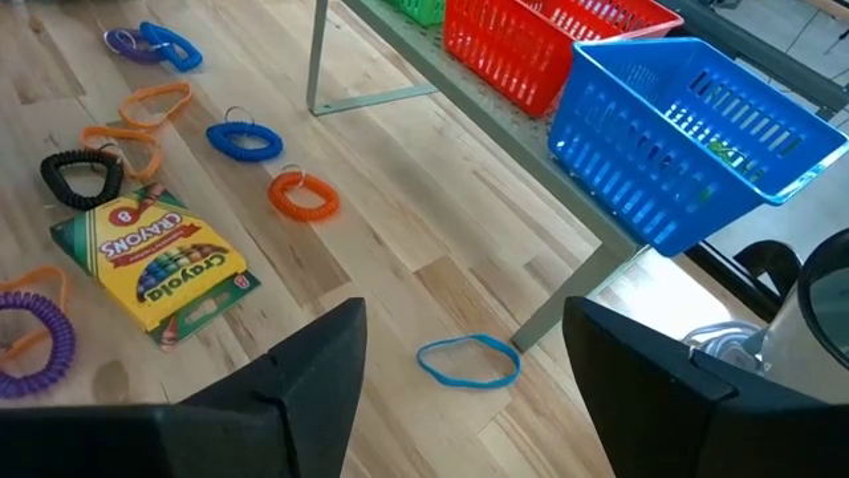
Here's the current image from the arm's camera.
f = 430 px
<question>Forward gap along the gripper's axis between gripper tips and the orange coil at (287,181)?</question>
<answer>Something like 258 millimetres.</answer>
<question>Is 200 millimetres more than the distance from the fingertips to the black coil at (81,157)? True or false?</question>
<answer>False</answer>
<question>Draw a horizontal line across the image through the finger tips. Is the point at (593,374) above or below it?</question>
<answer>The point at (593,374) appears below the finger tips in the image.</answer>
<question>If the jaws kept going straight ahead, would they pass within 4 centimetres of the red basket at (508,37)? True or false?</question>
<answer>False</answer>
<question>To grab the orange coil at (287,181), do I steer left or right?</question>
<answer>Left!</answer>
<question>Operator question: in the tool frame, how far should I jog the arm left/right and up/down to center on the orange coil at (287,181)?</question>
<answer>Shift 134 millimetres left and 27 millimetres down.</answer>
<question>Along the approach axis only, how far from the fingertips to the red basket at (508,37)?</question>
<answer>Around 185 millimetres to go.</answer>
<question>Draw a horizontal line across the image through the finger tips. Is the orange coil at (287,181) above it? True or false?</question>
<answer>True.</answer>
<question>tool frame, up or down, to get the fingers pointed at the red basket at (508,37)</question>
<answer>It's up in the gripper's frame.</answer>
